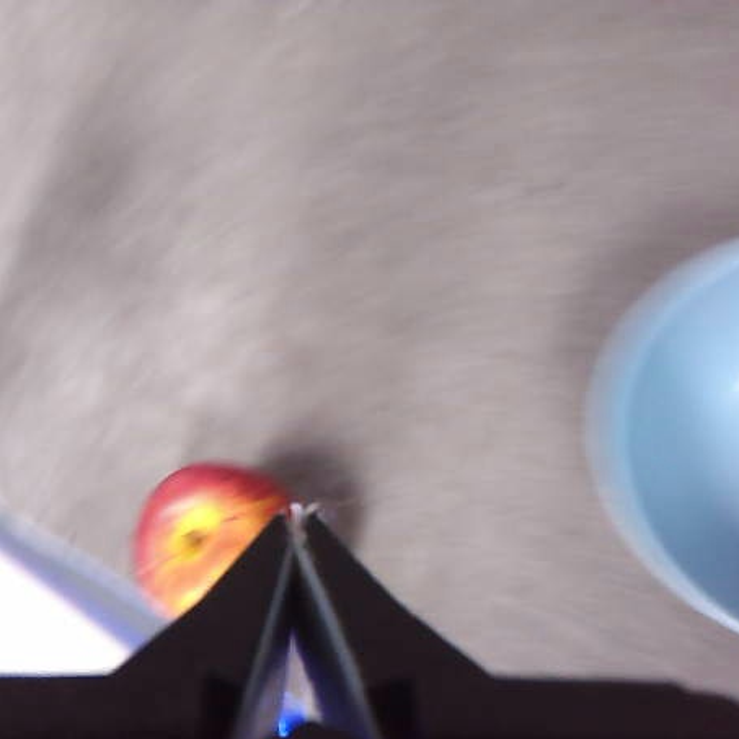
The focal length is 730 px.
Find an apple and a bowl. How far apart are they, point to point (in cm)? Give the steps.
Apple: pixel (207, 509), depth: about 30.1 cm
Bowl: pixel (697, 411), depth: about 26.6 cm
Offset in the image plane: about 18.5 cm
Depth offset = 30.1 - 26.6 = 3.5 cm
Total distance = sqrt(offset in the image plane^2 + depth offset^2) = sqrt(18.5^2 + 3.5^2) = 18.8 cm
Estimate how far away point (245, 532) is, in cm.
29.2
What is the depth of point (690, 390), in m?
0.27
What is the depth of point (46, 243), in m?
0.54
